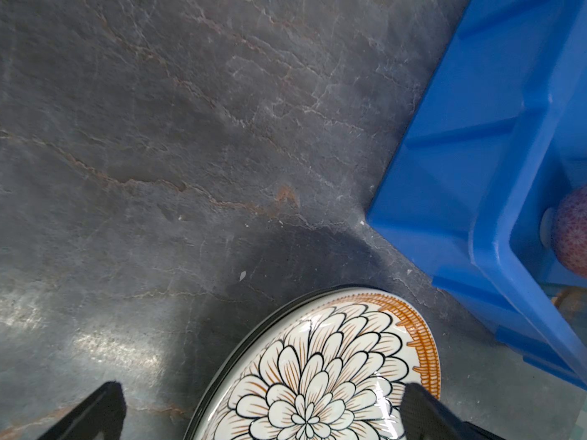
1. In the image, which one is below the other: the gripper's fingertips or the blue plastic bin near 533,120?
The gripper's fingertips.
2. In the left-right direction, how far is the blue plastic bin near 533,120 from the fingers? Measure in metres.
0.137m to the right.
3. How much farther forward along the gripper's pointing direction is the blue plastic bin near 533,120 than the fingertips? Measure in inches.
3.3in.
